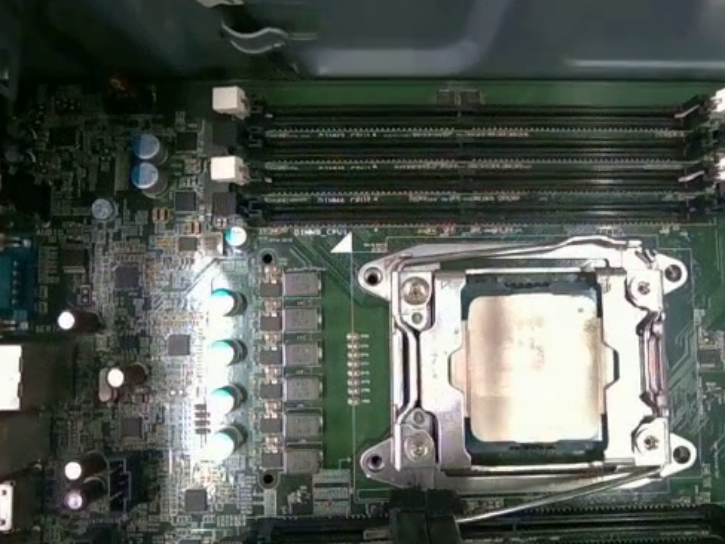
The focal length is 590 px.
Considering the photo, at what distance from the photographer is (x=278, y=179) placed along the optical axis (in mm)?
183

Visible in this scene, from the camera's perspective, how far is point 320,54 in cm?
18.4

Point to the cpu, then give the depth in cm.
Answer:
(535, 361), 17.3 cm

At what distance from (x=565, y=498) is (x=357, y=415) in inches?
2.70

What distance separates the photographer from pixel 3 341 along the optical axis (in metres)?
0.16

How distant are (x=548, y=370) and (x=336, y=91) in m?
0.11

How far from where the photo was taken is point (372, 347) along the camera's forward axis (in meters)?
0.18

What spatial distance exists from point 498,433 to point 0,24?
0.551 ft

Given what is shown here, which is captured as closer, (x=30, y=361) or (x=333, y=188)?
(x=30, y=361)

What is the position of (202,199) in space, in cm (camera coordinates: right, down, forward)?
(-5.0, -2.2, 18.7)

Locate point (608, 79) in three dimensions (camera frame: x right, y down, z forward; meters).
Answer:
(0.080, -0.062, 0.188)

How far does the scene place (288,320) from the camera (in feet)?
0.58

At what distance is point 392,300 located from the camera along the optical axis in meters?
0.18

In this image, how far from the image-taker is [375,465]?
7.03 inches

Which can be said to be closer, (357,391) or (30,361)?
(30,361)

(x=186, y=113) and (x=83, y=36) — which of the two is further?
(x=186, y=113)

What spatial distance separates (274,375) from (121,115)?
0.10 m

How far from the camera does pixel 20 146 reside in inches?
7.33
